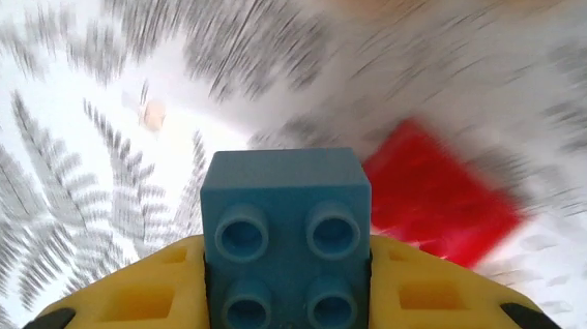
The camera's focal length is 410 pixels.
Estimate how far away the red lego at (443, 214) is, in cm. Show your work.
Actual size ≈ 4.9 cm
Endpoints: (371, 157), (491, 251)
Size in pixels = √((491 − 371)² + (251 − 157)²) = 152 px
Depth = focal length × actual size / size in pixels = 410 × 4.9 / 152 = 13.2 cm
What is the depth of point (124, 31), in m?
0.140
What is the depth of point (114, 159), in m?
0.150
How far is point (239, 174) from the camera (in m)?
0.080
